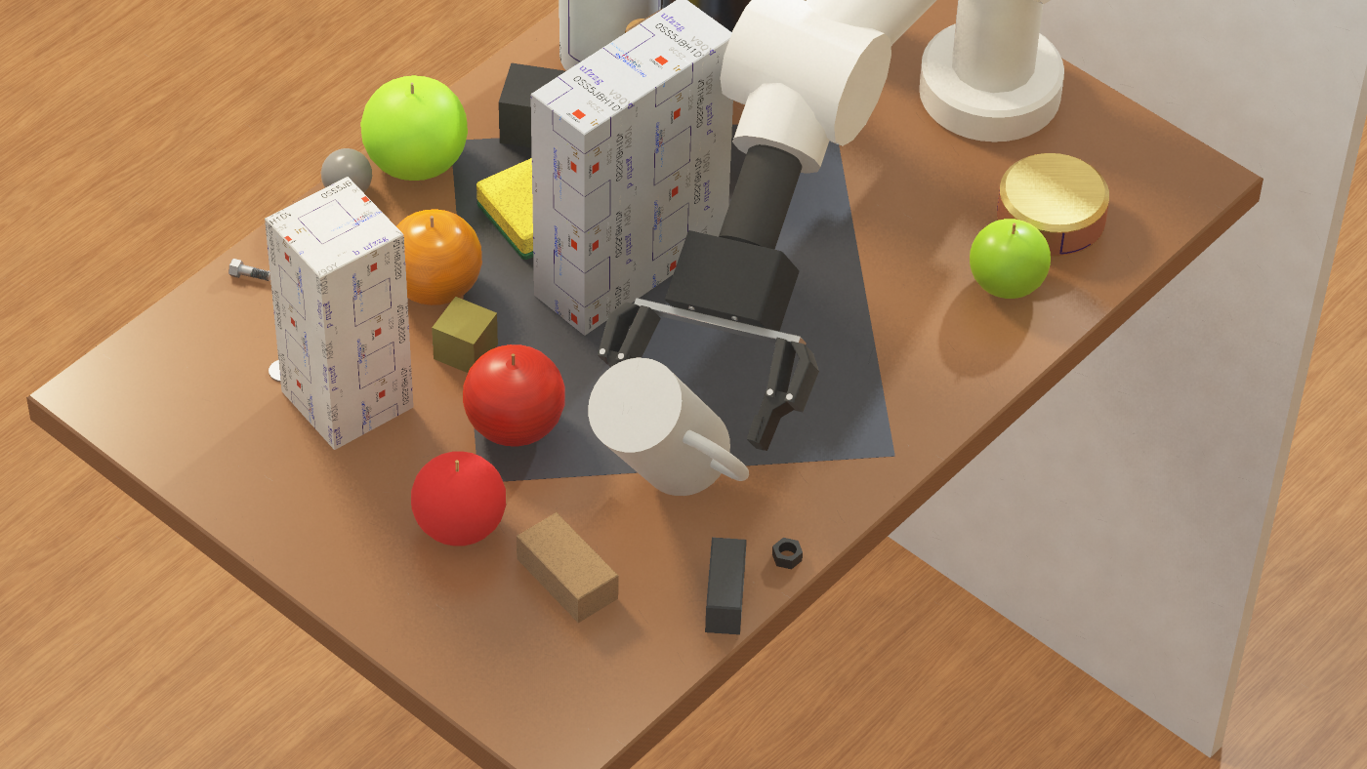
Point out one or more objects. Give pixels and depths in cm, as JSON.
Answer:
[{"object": "block", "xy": [725, 586], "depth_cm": 252.8}, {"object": "ball", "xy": [347, 167], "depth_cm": 278.1}]

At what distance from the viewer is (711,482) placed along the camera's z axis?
259.6cm

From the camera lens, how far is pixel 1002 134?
285.4cm

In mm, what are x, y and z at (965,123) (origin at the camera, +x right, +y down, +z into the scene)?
(223, -207, 2852)

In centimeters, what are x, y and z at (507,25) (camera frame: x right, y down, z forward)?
(-20.8, -42.4, 425.4)

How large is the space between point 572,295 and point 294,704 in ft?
3.375

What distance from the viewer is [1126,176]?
284.4 centimetres

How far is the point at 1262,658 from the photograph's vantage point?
144.27 inches

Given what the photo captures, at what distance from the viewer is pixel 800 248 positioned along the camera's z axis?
278.5 cm

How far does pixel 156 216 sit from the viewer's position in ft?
13.254

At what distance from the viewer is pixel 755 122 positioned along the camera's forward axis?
2578 mm

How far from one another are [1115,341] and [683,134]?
0.766 m

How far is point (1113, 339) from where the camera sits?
3.297 meters

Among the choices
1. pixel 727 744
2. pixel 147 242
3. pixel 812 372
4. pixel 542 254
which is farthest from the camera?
pixel 147 242

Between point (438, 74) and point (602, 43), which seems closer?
point (602, 43)

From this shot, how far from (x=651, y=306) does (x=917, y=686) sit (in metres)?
1.136

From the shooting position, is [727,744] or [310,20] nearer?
[727,744]

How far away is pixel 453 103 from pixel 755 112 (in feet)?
1.020
